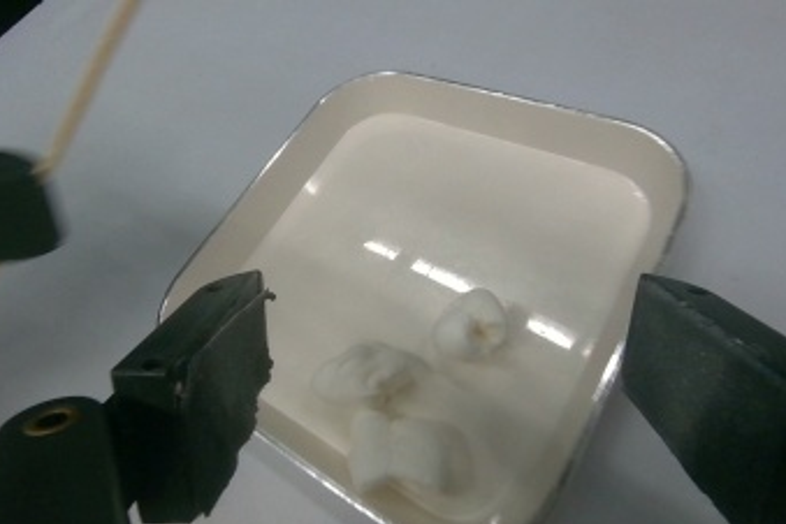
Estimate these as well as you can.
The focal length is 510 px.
(1) Compared to 2 inches, is the soft white marshmallow located at (469, 330) wider?
Solution: no
(2) How far is the tray located at (441, 188) from me, looking through this camera? In inches, please. Just the number.
Solution: 7.9
(3) What's the camera's distance to the soft white marshmallow located at (469, 330)? In inches, please. Just the number.
Solution: 6.2
